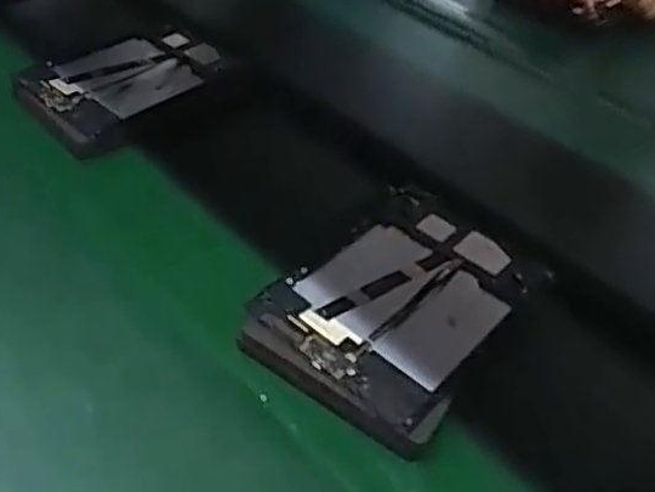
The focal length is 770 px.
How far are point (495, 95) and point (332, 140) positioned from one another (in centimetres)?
47.0

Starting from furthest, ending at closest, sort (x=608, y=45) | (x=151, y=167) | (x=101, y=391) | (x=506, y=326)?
(x=608, y=45), (x=151, y=167), (x=506, y=326), (x=101, y=391)

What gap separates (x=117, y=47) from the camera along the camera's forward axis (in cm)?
88.6

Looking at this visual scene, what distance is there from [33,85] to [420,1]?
653mm

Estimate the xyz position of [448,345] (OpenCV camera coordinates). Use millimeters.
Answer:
(87, 75, 638)

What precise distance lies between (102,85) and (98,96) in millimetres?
22

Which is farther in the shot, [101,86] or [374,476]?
[101,86]

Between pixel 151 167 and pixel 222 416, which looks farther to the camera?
pixel 151 167

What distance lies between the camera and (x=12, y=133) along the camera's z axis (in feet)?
2.502

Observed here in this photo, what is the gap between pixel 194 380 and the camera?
59.6 centimetres

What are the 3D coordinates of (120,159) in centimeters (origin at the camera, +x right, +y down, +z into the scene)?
(-21.2, -8.8, 76.6)

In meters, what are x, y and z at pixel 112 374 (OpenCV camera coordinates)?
(-0.164, 0.099, 0.576)

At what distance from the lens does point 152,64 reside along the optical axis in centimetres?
86.4

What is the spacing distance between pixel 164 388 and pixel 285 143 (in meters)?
0.328

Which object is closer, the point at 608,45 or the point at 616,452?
the point at 616,452

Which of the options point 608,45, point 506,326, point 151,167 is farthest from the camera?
point 608,45

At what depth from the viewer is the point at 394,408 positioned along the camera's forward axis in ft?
1.907

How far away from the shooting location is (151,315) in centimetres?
63.6

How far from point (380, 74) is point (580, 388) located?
1.919ft

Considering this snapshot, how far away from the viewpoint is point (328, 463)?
0.566 m

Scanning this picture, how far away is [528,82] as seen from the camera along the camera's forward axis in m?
1.200

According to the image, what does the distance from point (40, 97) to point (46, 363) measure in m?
0.332

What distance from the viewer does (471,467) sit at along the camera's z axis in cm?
58.2
